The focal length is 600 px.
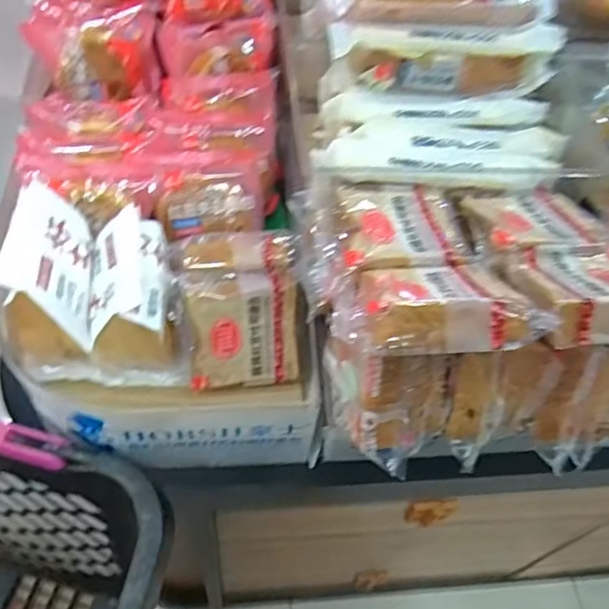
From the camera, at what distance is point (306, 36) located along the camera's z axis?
2.181 ft

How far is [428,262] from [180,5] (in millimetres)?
446

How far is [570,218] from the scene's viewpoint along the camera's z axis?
1.782 feet

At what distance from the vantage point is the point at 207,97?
66.6 centimetres

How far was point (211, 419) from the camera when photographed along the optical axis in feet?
1.73

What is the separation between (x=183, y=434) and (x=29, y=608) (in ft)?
1.77

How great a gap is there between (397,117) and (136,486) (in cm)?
44.7

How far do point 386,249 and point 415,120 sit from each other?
204mm

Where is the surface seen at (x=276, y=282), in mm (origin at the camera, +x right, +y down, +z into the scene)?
(-27, -21, 568)

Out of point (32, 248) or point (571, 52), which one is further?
point (571, 52)

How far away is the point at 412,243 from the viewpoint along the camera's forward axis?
1.668 ft

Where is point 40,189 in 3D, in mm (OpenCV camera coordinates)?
(-231, -100, 526)

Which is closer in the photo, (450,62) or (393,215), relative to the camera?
(393,215)

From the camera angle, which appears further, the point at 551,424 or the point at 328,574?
the point at 328,574

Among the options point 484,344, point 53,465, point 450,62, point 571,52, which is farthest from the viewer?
point 571,52

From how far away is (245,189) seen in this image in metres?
0.63

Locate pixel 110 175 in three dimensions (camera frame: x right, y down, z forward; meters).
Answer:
(-0.196, -0.131, 0.610)

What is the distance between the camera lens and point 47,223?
20.47 inches

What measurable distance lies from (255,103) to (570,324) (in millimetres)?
432

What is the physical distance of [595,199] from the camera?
0.62 meters

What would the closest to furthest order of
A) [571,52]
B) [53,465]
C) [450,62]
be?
1. [53,465]
2. [450,62]
3. [571,52]

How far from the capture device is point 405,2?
0.61 metres

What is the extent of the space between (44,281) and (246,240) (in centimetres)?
18.6
